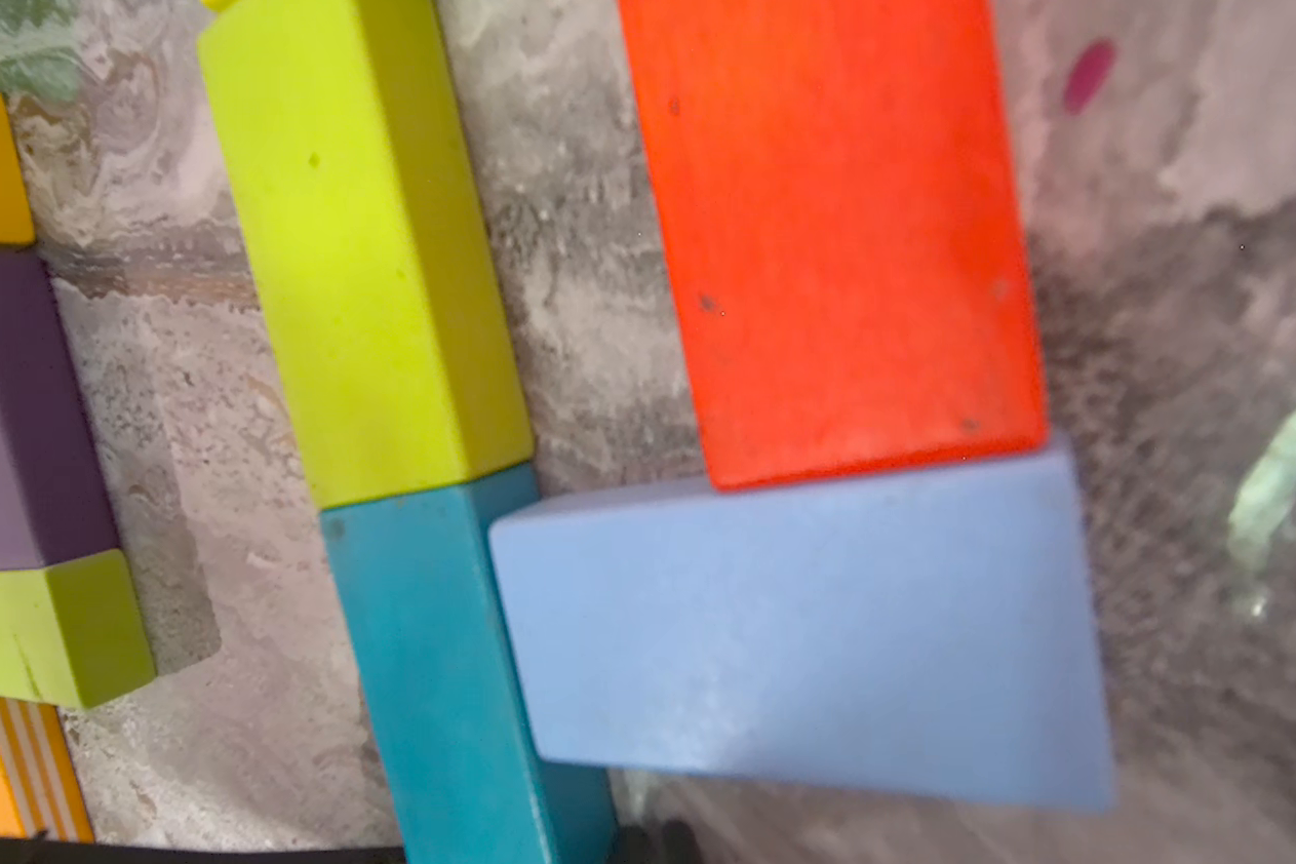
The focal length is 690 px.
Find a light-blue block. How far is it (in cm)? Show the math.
Position in the image: (832, 631)
Edges: (521, 684), (1094, 623)
Size in pixels = √((1094 − 521)² + (684 − 623)²) = 576 px
True size ≈ 5.9 cm
Distance from the camera = focal length × true size / size in pixels = 690 × 5.9 / 576 = 7.1 cm
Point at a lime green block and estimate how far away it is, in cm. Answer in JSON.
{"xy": [326, 71], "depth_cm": 8.1}
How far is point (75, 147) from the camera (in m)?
0.14
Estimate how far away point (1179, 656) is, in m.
0.07
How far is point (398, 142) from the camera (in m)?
0.08
